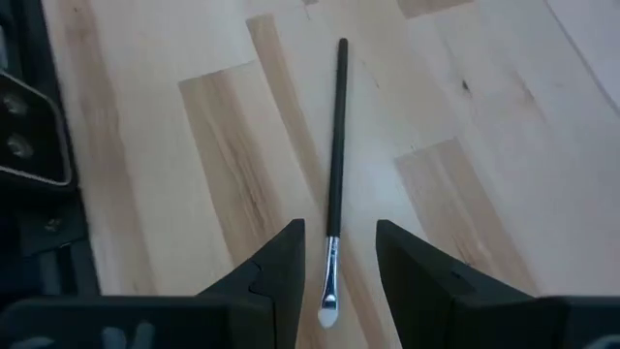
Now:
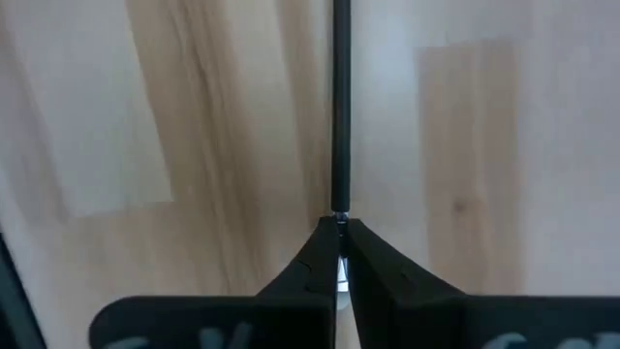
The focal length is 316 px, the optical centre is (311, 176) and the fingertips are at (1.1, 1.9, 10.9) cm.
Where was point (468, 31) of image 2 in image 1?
[424, 141]
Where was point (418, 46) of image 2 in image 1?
[395, 156]
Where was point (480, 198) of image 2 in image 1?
[484, 252]
